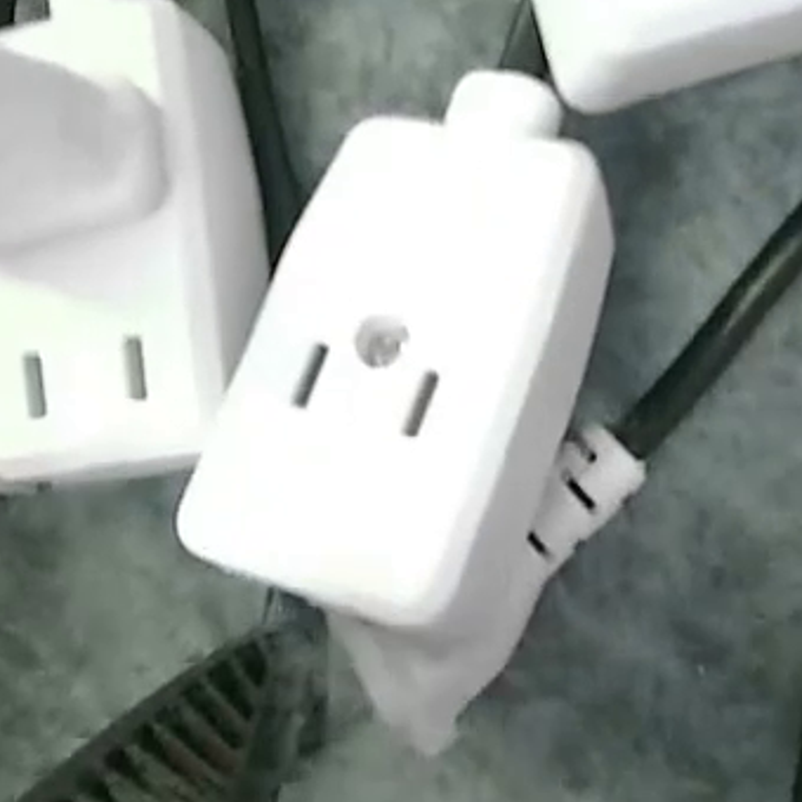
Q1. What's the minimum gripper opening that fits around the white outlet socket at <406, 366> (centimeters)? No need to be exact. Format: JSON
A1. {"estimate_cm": 3}

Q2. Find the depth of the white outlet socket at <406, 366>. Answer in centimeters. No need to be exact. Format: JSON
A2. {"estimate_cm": 10}

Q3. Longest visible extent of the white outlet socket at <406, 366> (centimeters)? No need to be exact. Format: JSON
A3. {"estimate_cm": 6}

